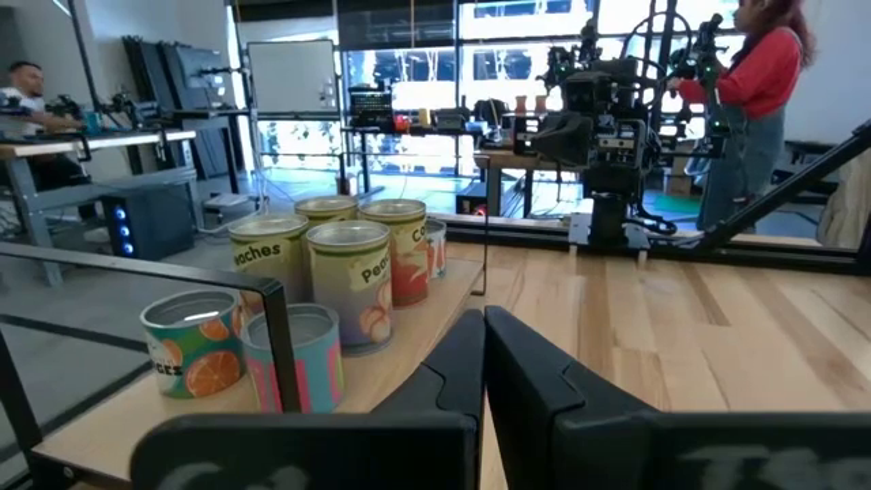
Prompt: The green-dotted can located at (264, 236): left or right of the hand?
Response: Left

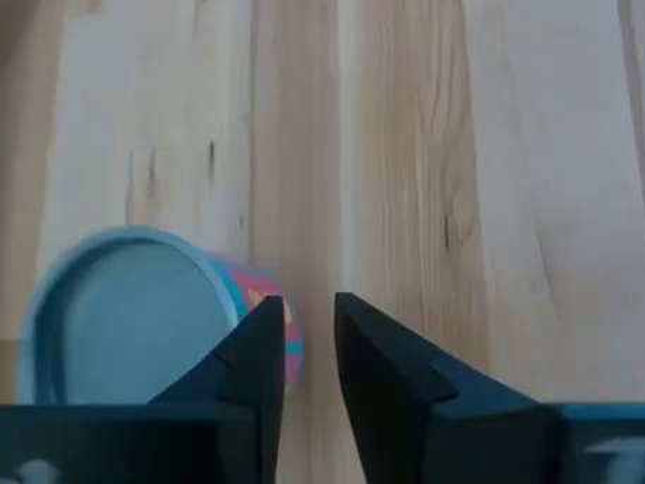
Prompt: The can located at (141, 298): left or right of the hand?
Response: Left

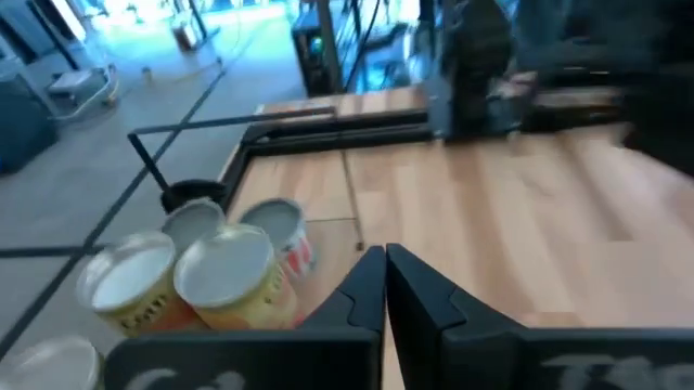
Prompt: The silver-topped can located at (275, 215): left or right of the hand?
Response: Left

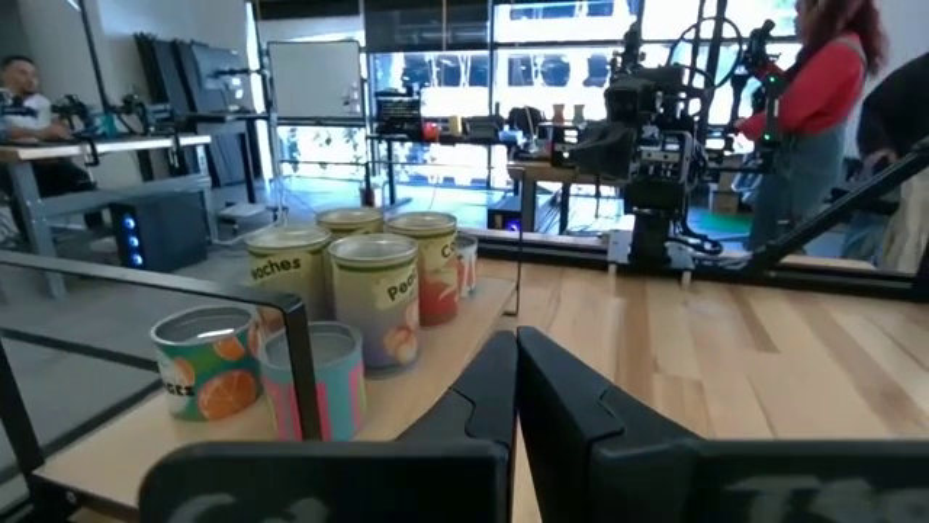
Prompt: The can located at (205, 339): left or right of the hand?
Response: Left

